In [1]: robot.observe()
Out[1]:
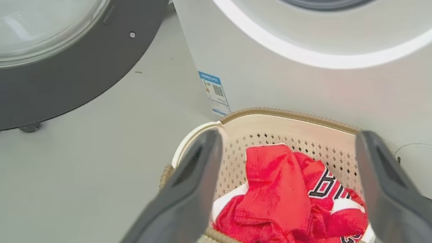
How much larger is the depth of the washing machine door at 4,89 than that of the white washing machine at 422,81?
Depth difference is 62 mm.
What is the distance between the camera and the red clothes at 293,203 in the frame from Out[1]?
Estimated at 405 mm.
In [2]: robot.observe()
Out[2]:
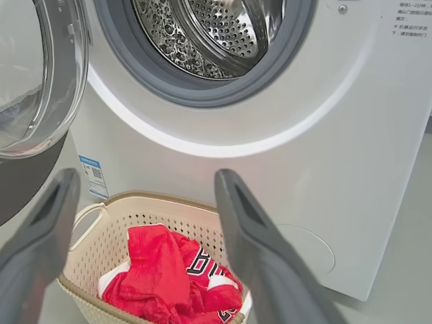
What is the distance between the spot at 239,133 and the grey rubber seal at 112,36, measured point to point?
They're about 224 mm apart.
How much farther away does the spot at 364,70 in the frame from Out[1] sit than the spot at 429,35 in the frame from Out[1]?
That's about 68 mm.
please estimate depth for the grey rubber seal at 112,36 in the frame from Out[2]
The depth is 466 mm.
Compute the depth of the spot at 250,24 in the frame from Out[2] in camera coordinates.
The camera is 620 mm from the spot at 250,24 in the frame from Out[2].
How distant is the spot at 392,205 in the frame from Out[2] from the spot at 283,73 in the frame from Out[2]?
Estimated: 199 mm.
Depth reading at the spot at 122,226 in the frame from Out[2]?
Approximately 567 mm.
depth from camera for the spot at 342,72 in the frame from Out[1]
It's about 423 mm away.
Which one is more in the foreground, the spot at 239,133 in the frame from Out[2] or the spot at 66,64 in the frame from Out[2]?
Pretty sure it's the spot at 66,64 in the frame from Out[2].
